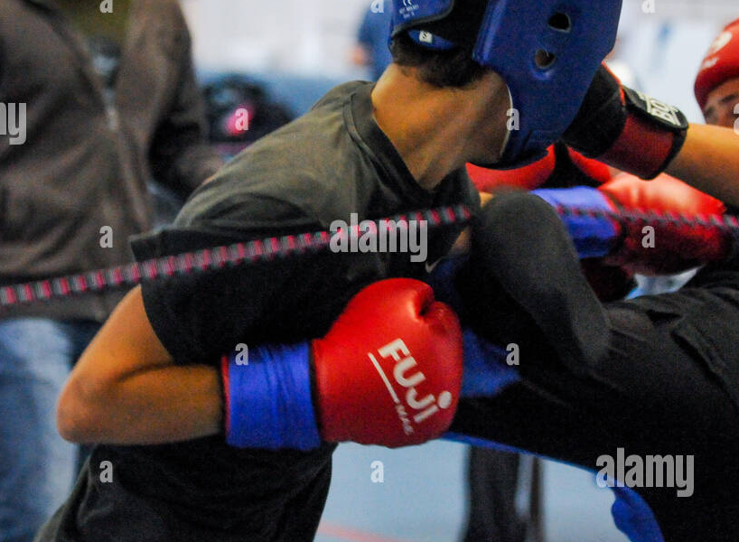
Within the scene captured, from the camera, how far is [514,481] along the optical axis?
14.9 ft

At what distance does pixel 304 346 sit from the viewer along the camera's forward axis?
5.81 ft

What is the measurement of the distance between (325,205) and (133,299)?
10.2 inches

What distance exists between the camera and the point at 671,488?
2134 millimetres

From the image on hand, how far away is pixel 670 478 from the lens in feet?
7.00

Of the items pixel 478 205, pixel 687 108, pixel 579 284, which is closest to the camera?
pixel 579 284

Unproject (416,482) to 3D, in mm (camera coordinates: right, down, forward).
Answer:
(178, 812, 5717)

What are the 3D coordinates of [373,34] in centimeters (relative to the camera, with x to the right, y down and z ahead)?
(2, -119, 751)

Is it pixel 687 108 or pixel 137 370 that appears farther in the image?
pixel 687 108

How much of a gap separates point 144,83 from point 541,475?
1.96 metres

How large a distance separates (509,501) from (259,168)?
2.91 metres

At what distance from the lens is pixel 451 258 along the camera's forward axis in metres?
2.06

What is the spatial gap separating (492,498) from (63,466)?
5.85 feet

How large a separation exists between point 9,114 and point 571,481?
3253 millimetres

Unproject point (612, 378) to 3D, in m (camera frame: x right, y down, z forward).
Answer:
(0.34, 0.15, 2.08)

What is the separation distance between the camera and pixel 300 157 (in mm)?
1796

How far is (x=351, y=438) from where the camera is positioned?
1784 mm

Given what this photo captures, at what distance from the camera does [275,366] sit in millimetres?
1744

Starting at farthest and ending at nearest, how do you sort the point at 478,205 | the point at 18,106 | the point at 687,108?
the point at 687,108 > the point at 18,106 > the point at 478,205

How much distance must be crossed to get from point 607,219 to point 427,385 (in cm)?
64

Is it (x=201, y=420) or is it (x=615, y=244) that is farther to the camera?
(x=615, y=244)

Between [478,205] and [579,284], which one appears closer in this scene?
[579,284]

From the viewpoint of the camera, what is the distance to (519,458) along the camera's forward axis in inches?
188
